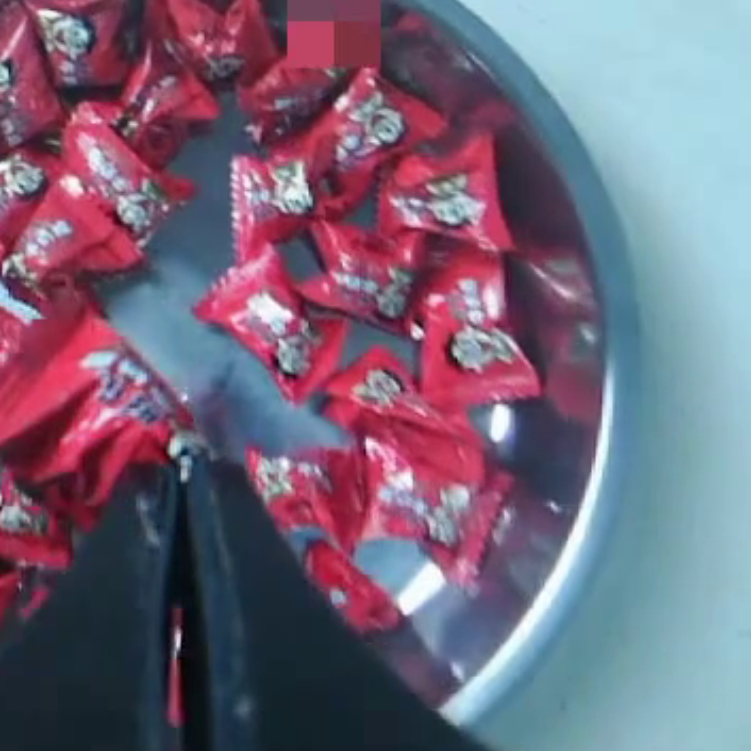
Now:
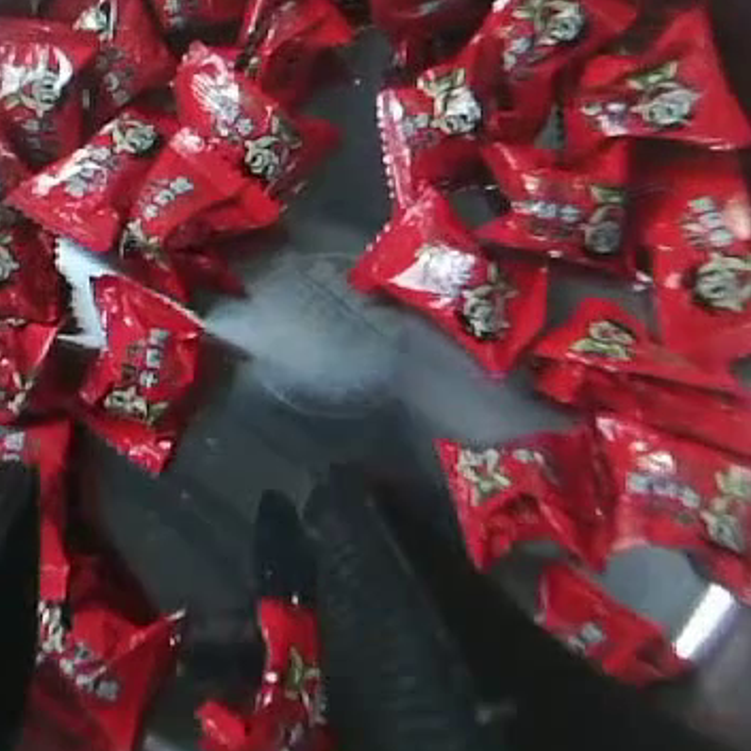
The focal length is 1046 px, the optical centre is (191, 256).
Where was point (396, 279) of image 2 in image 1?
[230, 320]
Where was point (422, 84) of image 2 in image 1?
[269, 166]
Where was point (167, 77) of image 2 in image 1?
[57, 126]
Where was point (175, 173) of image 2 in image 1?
[56, 216]
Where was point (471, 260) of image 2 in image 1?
[288, 315]
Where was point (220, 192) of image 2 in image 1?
[93, 236]
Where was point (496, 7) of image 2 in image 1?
[337, 108]
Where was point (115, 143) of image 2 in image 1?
[6, 183]
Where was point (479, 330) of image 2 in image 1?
[286, 370]
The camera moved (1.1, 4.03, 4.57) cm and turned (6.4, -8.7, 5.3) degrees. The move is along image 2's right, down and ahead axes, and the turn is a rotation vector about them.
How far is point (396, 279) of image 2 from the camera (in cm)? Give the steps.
In image 1: (230, 320)
Lens distortion: small
With the camera's turn undone = (230, 320) rotated by (-6.4, 8.7, -5.3) degrees = (404, 429)
Disparity in y = 429 − 279 = 150 px
Pixels from centre = 429 − 256 = 173 px
Depth = (focal length × move down − pixels from centre × move ahead) / disparity = (1046 × 4.03 − 173 × 4.57) / 150 = (4215.38 − 790.61) / 150 = 3424.77 / 150 = 22.8 cm
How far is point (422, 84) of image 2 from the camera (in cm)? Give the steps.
In image 1: (269, 166)
Lens distortion: small
With the camera's turn undone = (269, 166) rotated by (-6.4, 8.7, -5.3) degrees = (428, 268)
Disparity in y = 268 − 84 = 184 px
Pixels from centre = 268 − 256 = 12 px
Depth = (focal length × move down − pixels from centre × move ahead) / disparity = (1046 × 4.03 − 12 × 4.57) / 184 = (4215.38 − 54.84) / 184 = 4160.54 / 184 = 22.6 cm
